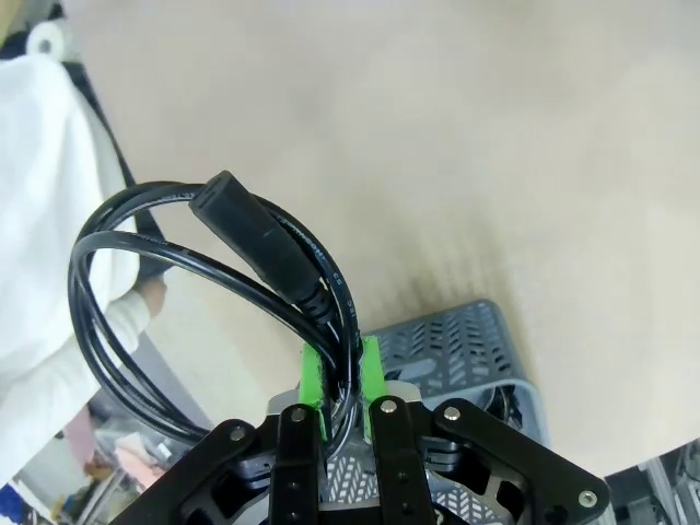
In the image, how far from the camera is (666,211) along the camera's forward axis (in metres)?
0.283

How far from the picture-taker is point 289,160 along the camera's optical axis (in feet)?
1.080

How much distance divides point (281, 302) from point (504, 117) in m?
0.249

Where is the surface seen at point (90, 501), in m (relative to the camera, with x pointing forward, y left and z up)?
(1.995, 1.828, -1.632)

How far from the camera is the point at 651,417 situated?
383 mm

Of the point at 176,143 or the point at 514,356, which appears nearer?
the point at 514,356

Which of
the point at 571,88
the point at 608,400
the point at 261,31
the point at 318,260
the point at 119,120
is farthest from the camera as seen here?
the point at 608,400

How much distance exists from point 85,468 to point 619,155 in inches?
122.84

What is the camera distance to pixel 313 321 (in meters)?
0.134

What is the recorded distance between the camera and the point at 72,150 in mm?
307

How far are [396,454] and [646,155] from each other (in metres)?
0.336

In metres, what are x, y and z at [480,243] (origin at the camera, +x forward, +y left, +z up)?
(0.332, -0.113, 0.022)

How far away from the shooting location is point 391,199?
33.0 centimetres

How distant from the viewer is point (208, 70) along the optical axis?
0.994ft

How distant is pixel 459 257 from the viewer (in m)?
0.342

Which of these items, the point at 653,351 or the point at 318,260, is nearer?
the point at 318,260

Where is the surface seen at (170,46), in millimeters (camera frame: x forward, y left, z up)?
(296, 165, 203)

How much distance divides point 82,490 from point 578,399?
10.412ft

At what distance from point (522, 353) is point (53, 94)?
0.543 meters

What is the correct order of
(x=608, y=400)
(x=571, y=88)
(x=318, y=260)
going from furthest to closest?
(x=608, y=400)
(x=571, y=88)
(x=318, y=260)

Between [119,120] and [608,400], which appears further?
[608,400]

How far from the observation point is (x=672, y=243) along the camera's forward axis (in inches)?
11.54

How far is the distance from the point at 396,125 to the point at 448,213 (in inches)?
3.39
